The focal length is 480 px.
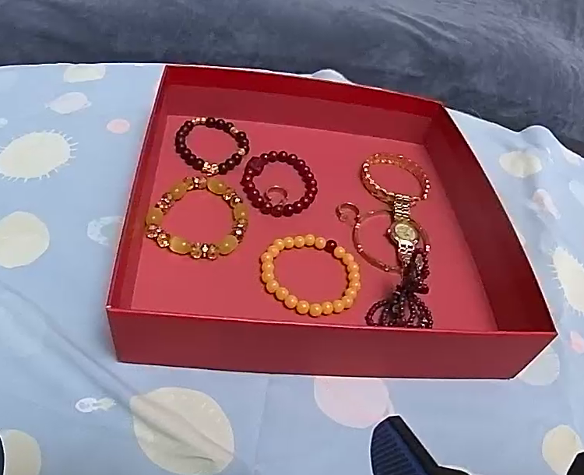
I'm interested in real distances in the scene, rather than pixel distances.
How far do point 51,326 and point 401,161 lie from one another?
301 mm

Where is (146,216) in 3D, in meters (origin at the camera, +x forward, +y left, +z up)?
(0.295, 0.092, 0.014)

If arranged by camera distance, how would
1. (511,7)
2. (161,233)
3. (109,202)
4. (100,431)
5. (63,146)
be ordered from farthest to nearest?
(511,7)
(63,146)
(109,202)
(161,233)
(100,431)

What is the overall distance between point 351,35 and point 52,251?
757mm

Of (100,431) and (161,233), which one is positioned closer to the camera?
(100,431)

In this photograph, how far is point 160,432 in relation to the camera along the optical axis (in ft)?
0.686

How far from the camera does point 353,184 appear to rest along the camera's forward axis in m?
0.373

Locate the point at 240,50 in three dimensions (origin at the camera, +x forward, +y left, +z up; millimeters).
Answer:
(837, 80, 346)

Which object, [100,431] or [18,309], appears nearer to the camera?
[100,431]

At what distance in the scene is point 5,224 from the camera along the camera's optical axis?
10.98 inches

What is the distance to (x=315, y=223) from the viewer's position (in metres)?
0.333

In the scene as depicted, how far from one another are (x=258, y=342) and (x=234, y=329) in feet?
0.050

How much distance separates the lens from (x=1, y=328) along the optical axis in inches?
8.88

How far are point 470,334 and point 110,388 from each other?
0.184 m

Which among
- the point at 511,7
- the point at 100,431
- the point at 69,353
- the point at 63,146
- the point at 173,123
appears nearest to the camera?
the point at 100,431

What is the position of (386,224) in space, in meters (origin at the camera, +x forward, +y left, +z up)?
(0.347, -0.070, 0.010)

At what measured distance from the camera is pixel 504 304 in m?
0.296

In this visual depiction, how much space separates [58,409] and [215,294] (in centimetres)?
11.0

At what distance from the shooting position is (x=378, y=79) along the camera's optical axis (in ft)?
2.969

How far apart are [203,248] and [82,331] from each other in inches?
3.52

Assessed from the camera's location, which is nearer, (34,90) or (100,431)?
(100,431)

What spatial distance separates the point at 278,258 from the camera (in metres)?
0.302

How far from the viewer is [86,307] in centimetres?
24.9
